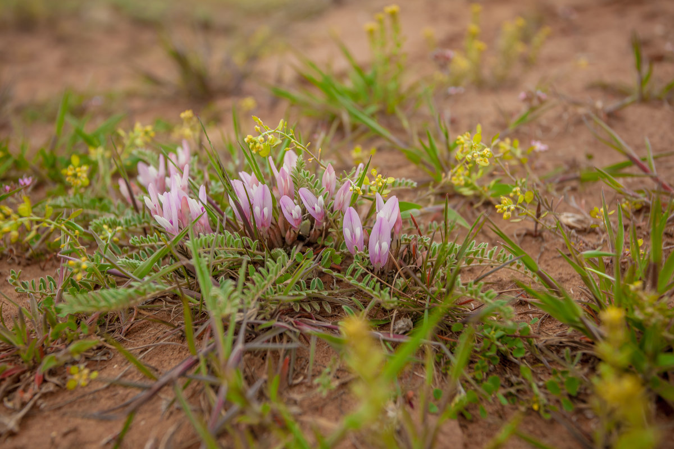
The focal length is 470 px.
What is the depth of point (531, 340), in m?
0.199
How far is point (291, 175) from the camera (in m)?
0.218
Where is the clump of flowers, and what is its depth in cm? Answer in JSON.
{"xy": [172, 193], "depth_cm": 21.1}
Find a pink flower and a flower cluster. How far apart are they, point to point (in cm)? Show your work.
Pink flower: pixel (379, 242), depth ≈ 20.5 cm
Flower cluster: pixel (317, 209), depth ≈ 21.3 cm
Offset across the image ≈ 3.1 cm
Depth offset = 21.3 - 20.5 = 0.8 cm
Total distance = sqrt(offset across the image^2 + depth offset^2) = sqrt(3.1^2 + 0.8^2) = 3.2 cm
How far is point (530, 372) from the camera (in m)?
0.191
